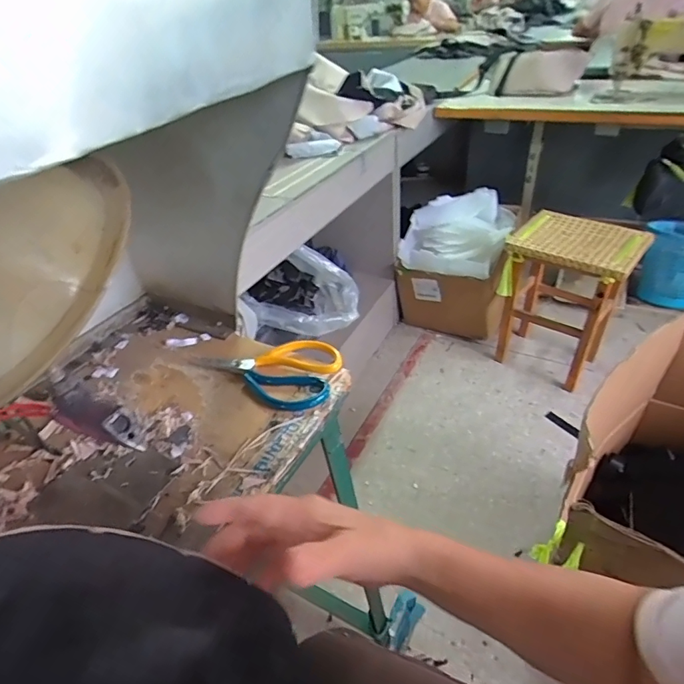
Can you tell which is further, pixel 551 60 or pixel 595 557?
pixel 551 60

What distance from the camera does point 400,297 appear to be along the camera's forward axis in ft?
6.186

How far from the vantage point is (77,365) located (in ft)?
1.970

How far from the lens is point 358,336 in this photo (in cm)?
188.4

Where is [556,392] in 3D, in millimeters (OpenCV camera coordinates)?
(720, 171, 1561)

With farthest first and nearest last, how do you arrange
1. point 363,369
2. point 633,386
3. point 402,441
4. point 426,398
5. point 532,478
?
point 363,369 → point 426,398 → point 402,441 → point 532,478 → point 633,386

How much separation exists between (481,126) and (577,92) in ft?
1.063

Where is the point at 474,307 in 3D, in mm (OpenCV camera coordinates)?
(499, -132, 1757)

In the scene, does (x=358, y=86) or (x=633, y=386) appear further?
(x=358, y=86)

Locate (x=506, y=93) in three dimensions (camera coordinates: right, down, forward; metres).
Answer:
(0.607, -0.919, 1.720)

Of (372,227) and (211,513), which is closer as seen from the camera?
(211,513)

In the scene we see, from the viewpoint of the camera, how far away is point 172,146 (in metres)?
0.494

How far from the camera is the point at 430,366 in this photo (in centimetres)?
174.2

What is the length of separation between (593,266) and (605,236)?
0.609 ft

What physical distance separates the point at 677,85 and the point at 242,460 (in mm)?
1984

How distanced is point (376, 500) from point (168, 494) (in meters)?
0.960

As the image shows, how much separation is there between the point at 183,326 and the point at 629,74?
175.9 centimetres

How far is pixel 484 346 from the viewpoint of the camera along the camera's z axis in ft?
5.931

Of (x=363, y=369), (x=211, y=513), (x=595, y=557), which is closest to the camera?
(x=211, y=513)

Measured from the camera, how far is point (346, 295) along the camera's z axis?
4.562 ft

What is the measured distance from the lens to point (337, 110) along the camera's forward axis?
4.551ft

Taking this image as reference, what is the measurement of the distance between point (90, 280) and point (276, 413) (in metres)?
0.271

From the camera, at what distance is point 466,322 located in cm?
181.5
